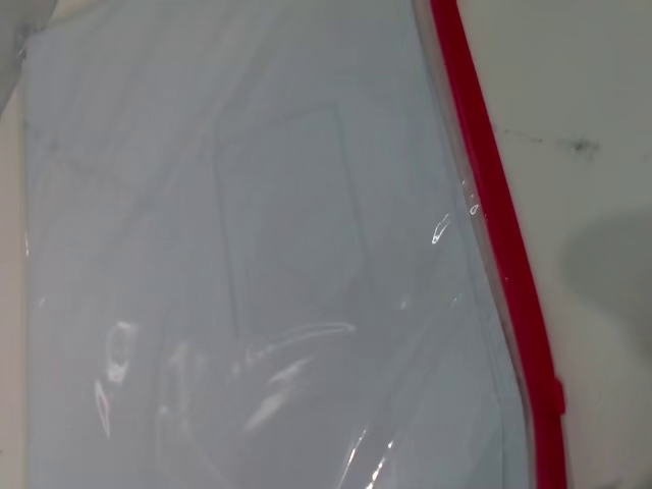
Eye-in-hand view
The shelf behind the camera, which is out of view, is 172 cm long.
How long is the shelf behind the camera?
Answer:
172 cm
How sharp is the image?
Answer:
Somewhat soft and blurry
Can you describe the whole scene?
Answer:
A clear plastic pouch with a red strip along its right edge lies on a pale surface, with something pale and flat, like paper, inside it. Bright glints show on the wrinkled plastic, and there are dark smudges on the surface to the right.
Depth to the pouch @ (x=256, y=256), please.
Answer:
Approx. 26.1 cm
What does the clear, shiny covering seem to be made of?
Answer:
Thin transparent plastic
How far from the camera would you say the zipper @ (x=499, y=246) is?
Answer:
Approx. 22.2 cm
